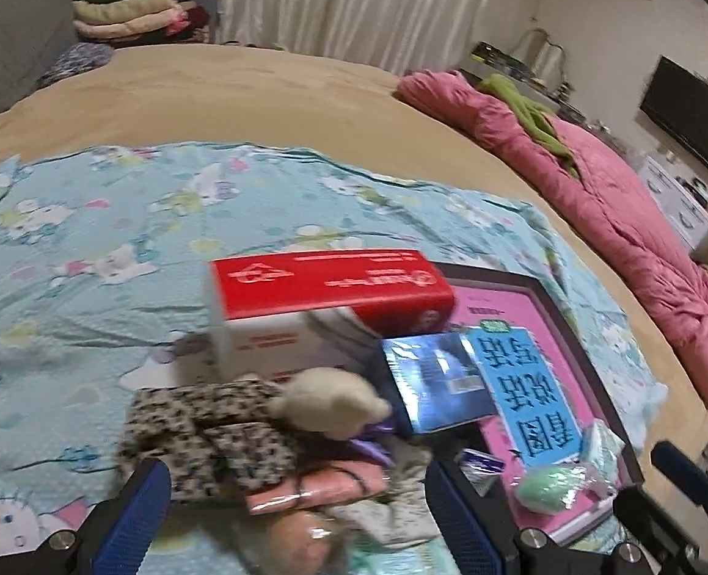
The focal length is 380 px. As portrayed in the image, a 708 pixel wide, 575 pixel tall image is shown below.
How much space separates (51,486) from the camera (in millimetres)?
153

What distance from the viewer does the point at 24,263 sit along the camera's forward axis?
273 millimetres

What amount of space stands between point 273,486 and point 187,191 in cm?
38.0

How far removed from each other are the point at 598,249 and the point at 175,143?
901mm

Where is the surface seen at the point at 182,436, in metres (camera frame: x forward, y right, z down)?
(0.167, -0.088, 0.075)

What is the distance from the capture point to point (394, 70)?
8.893 feet

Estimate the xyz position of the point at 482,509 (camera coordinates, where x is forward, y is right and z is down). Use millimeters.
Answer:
(81, 36, 55)

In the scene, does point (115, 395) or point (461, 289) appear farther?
point (461, 289)

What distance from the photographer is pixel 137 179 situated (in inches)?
16.66

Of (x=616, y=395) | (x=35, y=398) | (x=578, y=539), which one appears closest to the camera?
(x=35, y=398)

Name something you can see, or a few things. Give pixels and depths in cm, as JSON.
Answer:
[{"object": "cartoon-print blue sheet", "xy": [18, 312], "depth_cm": 22.5}]

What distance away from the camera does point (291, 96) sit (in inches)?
33.52

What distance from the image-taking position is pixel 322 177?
1.796ft

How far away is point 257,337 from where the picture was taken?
0.218 metres

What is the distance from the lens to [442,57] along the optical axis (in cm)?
272.0

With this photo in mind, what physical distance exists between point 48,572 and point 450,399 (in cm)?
23.5

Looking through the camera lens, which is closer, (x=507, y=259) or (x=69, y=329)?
(x=69, y=329)

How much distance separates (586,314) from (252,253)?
0.491 metres
